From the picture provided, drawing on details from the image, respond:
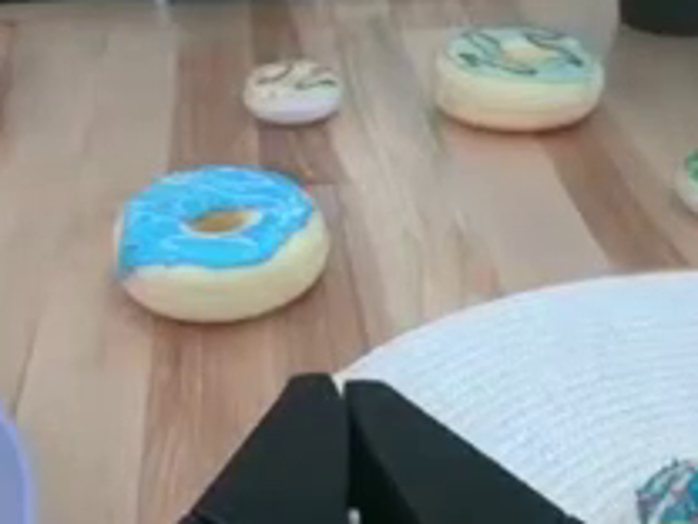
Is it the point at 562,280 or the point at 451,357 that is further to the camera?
the point at 562,280

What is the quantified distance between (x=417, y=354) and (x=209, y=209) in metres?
0.101

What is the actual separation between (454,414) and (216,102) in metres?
0.275

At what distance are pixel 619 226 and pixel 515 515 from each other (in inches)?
15.54

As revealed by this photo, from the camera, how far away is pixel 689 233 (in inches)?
17.81

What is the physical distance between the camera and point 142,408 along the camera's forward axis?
1.196 ft

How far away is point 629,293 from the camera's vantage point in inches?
16.32

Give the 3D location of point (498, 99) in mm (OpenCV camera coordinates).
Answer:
(69, -77, 526)

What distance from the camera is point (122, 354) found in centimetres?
38.9

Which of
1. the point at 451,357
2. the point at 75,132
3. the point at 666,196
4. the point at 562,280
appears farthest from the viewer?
the point at 75,132

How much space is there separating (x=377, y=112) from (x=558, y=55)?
3.62 inches

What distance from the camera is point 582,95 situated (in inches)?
20.95

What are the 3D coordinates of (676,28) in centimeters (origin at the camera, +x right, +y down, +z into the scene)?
(18.2, -13.1, 63.4)

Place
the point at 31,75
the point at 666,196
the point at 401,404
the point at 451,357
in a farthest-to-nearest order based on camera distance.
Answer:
1. the point at 31,75
2. the point at 666,196
3. the point at 451,357
4. the point at 401,404

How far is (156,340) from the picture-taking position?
39.6cm

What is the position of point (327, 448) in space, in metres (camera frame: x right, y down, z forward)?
(-0.002, 0.015, 0.089)

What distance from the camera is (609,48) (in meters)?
0.623

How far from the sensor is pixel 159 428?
0.356 m

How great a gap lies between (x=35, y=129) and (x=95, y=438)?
250mm

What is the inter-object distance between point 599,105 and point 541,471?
27.2 cm

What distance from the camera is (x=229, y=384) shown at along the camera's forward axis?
1.230 feet

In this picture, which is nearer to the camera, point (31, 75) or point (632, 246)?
point (632, 246)

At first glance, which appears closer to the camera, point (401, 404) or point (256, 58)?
point (401, 404)
